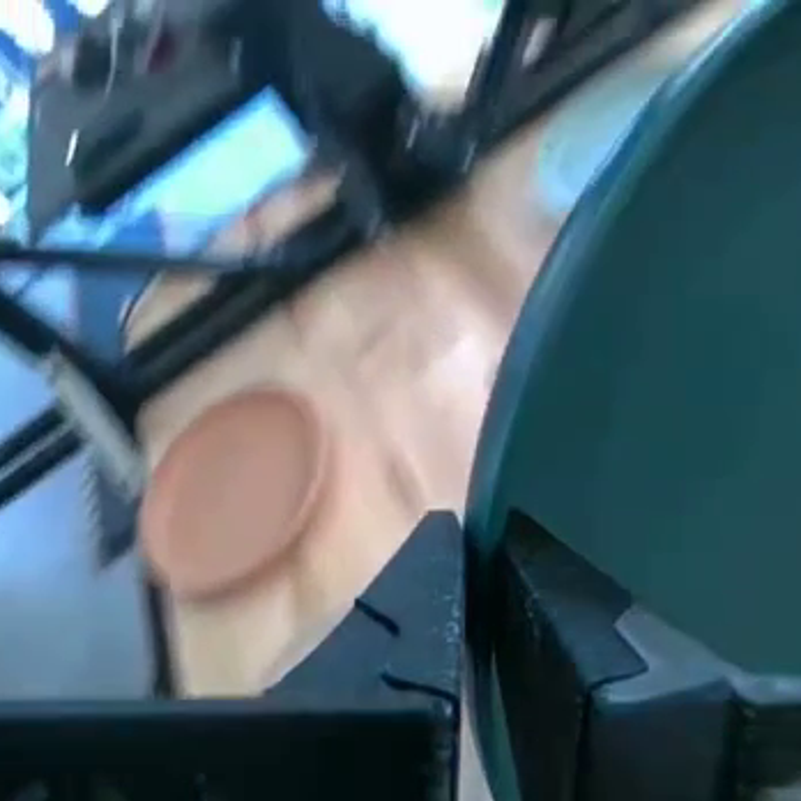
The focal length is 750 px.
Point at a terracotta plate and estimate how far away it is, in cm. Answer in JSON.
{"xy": [231, 498], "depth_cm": 64.0}
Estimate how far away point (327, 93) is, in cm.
62.1
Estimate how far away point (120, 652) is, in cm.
61.2
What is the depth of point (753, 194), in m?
0.125
